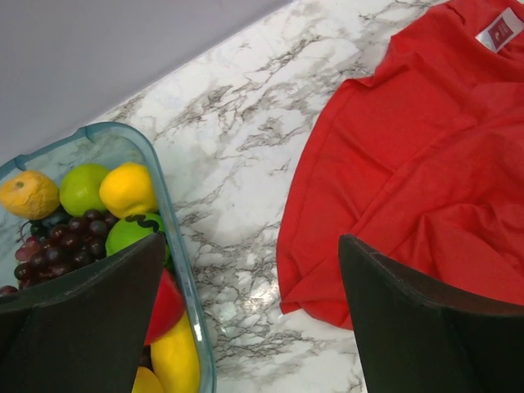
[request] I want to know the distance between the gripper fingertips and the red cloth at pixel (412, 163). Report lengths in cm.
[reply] 29.7 centimetres
